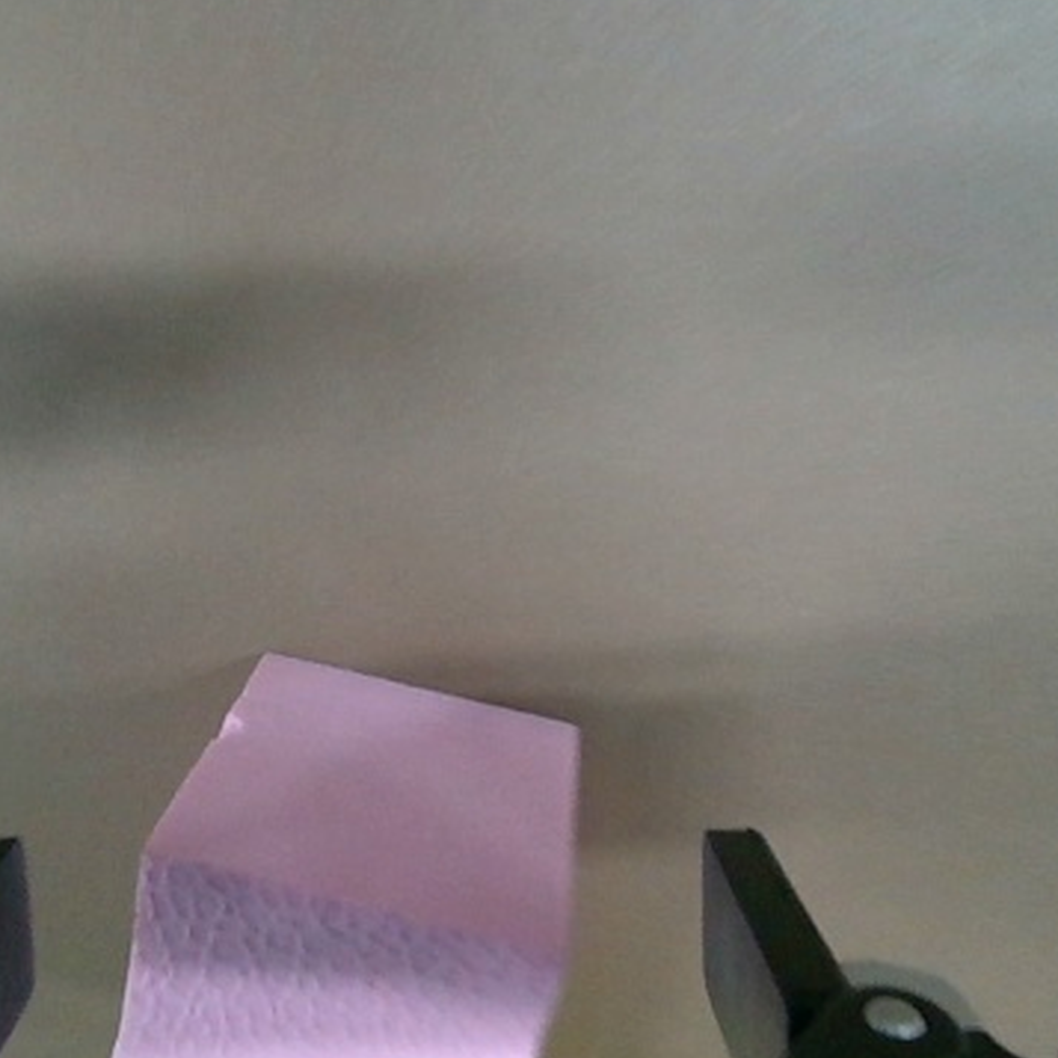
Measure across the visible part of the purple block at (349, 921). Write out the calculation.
Physical size ≈ 5.5 cm
Edges: (141, 888), (568, 957)
Apparent size = √((568 − 141)² + (957 − 888)²) = 433 px
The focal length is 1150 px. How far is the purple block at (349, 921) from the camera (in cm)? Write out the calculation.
Depth = focal length × physical size / apparent size = 1150 × 5.5 / 433 = 14.6 cm
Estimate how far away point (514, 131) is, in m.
0.180
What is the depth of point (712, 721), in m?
0.204
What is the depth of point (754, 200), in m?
0.179
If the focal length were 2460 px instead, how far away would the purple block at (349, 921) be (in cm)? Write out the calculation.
Depth = focal length × physical size / apparent size = 2460 × 5.5 / 433 = 31.2 cm
